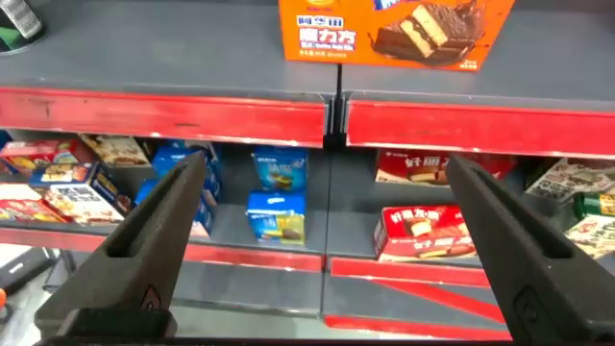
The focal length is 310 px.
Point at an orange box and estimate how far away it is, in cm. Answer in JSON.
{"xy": [436, 34], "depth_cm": 27.2}
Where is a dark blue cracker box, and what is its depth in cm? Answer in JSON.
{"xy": [276, 208], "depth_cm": 53.9}
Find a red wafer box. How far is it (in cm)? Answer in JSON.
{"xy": [421, 232], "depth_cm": 53.1}
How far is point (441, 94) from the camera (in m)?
0.283
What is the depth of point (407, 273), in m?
0.616
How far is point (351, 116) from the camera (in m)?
0.292
